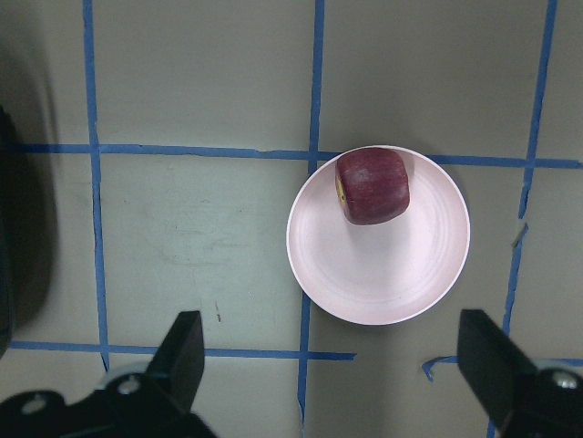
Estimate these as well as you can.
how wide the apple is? 0.067m
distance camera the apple 0.395m
